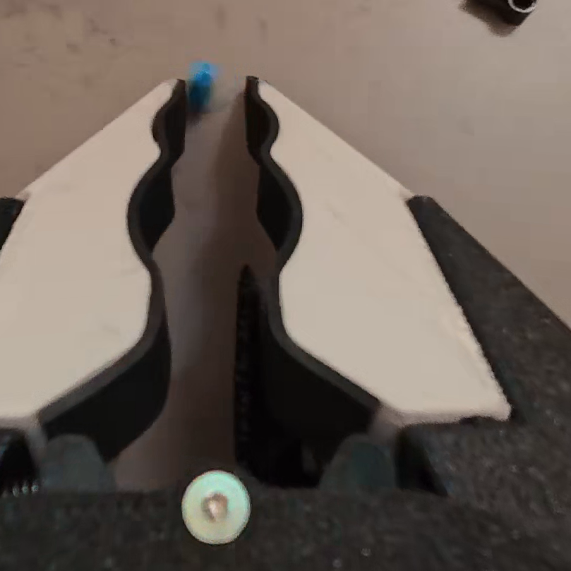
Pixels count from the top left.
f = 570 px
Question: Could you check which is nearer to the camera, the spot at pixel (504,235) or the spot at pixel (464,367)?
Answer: The spot at pixel (464,367).

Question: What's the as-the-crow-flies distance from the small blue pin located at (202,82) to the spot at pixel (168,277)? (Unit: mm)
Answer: 52 mm.

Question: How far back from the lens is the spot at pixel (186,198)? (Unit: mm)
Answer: 149 mm.

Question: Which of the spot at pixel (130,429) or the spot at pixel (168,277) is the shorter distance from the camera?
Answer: The spot at pixel (130,429).

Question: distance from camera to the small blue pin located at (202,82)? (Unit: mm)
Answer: 141 mm.

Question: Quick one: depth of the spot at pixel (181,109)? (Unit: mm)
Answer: 120 mm.

